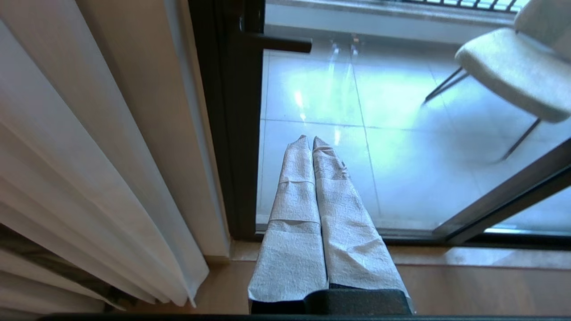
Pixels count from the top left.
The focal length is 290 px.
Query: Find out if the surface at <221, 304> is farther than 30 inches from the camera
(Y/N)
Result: Y
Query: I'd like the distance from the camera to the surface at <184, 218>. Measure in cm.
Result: Looks like 71.8 centimeters.
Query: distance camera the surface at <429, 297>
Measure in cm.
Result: It's 119.1 centimeters away.
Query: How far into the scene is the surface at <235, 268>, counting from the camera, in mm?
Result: 1144 millimeters or so.
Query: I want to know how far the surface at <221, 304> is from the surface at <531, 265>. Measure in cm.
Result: Roughly 136.9 centimeters.
